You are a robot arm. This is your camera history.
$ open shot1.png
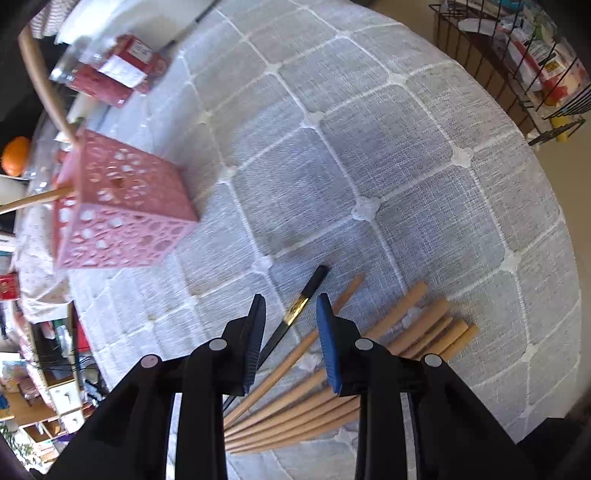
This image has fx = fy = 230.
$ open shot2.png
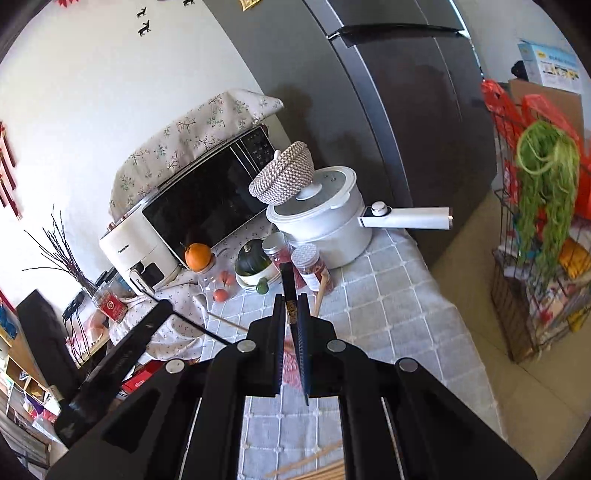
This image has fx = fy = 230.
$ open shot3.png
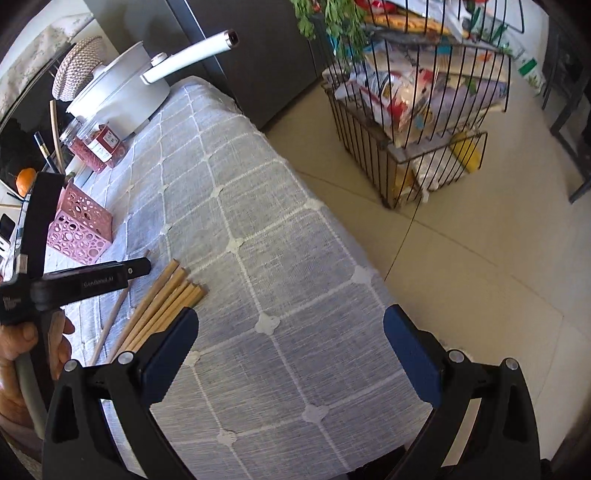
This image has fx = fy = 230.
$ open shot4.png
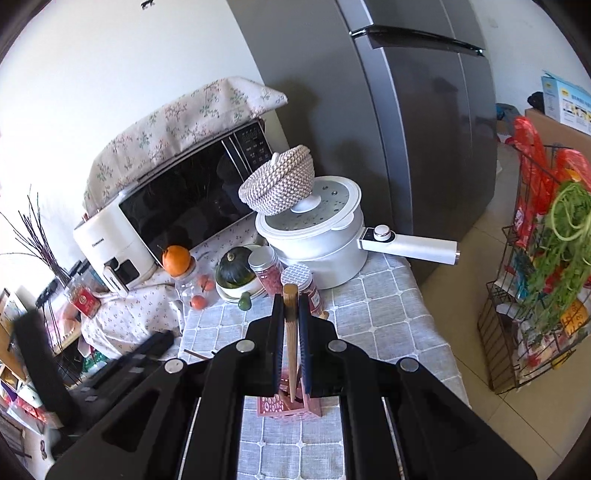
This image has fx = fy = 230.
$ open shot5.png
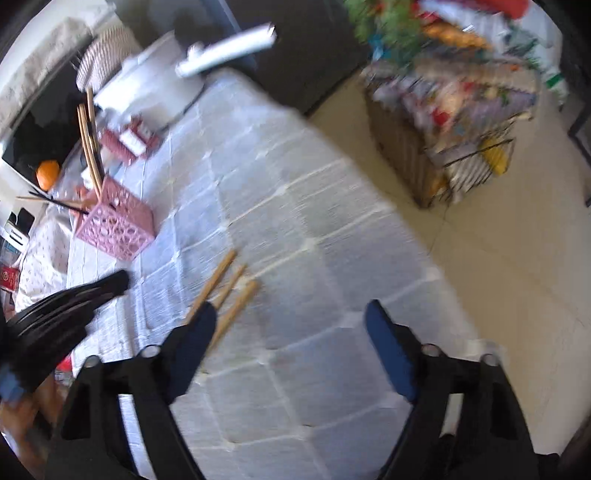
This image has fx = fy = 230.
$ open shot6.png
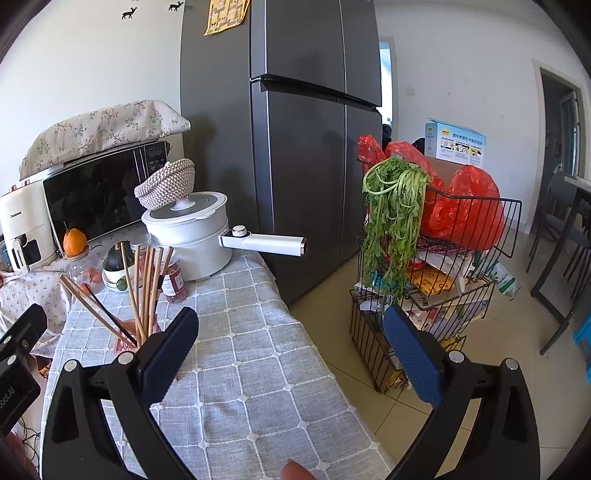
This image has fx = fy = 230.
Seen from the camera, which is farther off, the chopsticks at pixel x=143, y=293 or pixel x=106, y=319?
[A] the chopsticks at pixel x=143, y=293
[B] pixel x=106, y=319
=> B
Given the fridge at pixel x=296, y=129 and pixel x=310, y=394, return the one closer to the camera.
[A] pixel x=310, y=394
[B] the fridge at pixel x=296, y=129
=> A
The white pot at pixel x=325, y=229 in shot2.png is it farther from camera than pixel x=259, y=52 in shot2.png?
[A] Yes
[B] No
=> B
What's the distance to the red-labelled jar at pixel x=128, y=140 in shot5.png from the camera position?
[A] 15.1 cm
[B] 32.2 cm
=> B
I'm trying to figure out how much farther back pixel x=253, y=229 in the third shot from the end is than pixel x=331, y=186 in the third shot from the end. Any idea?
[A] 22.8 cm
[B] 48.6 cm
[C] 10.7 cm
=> A
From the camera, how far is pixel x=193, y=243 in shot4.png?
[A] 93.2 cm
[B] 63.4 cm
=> B
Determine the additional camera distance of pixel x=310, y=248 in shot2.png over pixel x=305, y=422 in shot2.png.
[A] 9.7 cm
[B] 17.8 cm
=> B
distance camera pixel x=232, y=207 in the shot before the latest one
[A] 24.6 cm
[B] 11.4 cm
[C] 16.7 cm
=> A
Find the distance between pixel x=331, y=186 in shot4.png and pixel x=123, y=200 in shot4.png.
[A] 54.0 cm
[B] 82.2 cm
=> A
